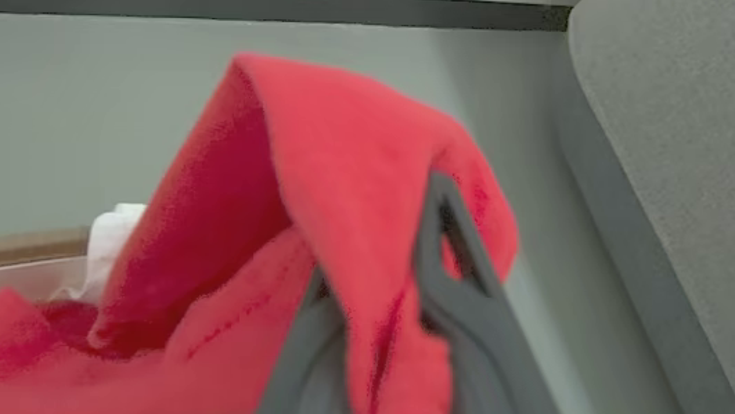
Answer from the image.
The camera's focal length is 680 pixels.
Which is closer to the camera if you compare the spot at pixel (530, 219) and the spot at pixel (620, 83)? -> the spot at pixel (620, 83)
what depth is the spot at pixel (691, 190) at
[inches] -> approximately 17.6 inches
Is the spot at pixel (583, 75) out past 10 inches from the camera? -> yes
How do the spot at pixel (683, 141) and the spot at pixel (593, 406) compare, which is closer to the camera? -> the spot at pixel (683, 141)
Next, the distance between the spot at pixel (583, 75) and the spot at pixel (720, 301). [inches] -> approximately 7.6 inches
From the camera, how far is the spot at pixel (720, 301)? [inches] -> approximately 17.3 inches
